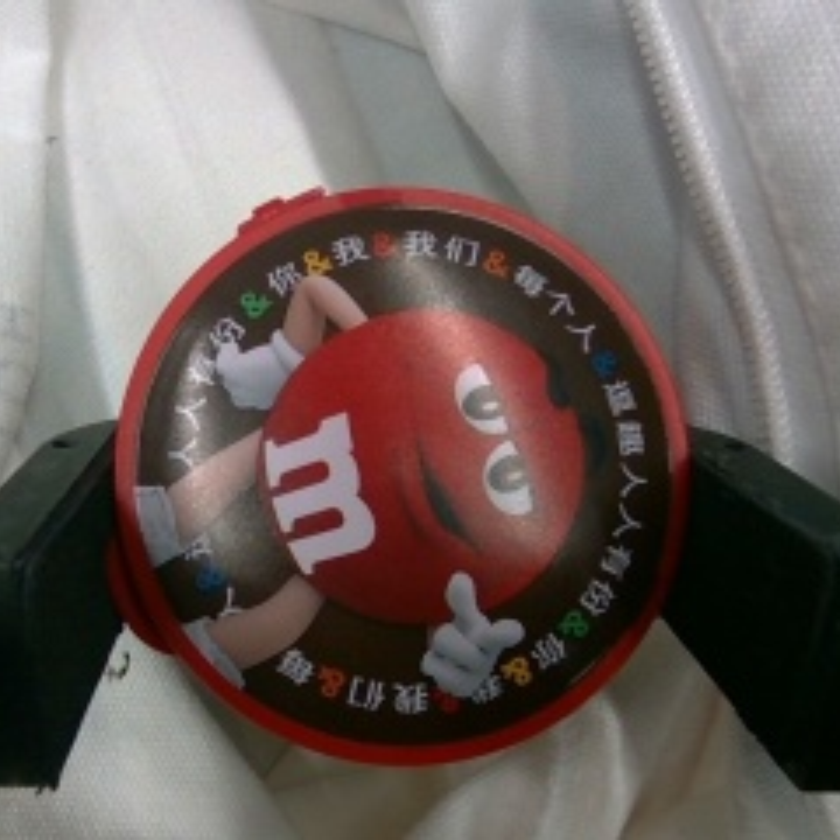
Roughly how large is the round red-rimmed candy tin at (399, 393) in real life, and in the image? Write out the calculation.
True size ≈ 5.7 cm
Edges: (399, 190), (399, 761)
Size in the image = 761 - 190 = 571 px
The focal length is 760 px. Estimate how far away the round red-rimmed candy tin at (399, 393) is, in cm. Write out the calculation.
Depth = focal length * true size / size in the image = 760 * 5.7 / 571 = 7.6 cm
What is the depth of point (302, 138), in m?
0.164
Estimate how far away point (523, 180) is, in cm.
11.8
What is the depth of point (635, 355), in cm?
7.6
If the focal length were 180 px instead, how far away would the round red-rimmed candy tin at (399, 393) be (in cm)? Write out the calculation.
Depth = focal length * true size / size in the image = 180 * 5.7 / 571 = 1.8 cm
